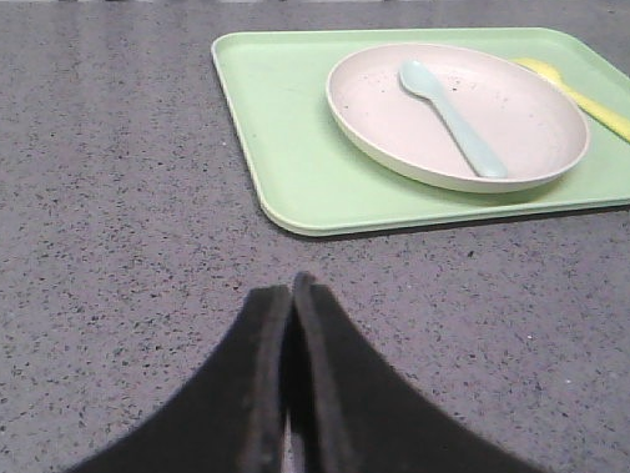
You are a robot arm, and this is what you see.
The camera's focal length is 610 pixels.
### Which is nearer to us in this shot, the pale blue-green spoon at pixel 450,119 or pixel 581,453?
pixel 581,453

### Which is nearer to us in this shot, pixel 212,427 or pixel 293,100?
pixel 212,427

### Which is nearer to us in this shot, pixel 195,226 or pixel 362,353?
pixel 362,353

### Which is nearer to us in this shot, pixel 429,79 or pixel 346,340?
pixel 346,340

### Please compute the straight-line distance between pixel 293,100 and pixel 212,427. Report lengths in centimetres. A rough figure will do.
approx. 44 cm

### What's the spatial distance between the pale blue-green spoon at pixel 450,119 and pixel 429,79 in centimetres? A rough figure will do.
approx. 6 cm

